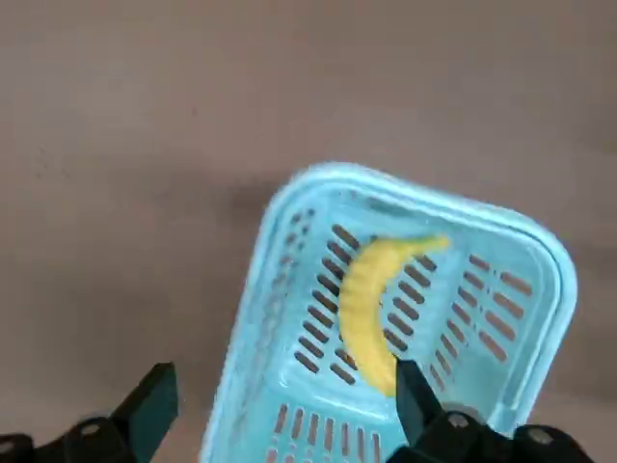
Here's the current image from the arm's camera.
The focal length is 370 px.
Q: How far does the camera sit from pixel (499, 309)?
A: 26.9 cm
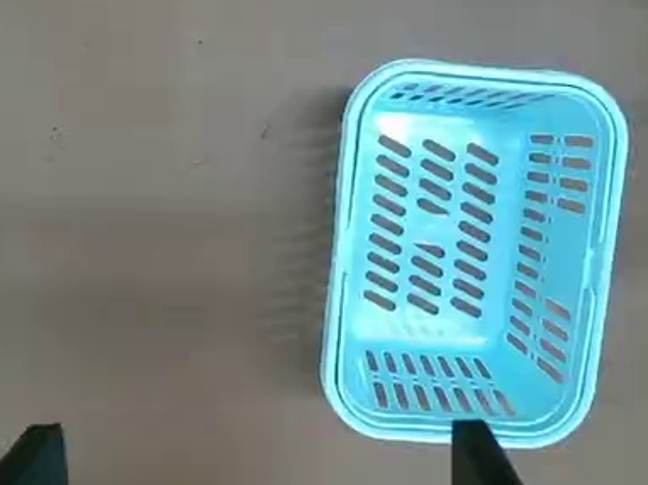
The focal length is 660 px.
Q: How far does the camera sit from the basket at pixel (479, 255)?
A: 61.5 cm
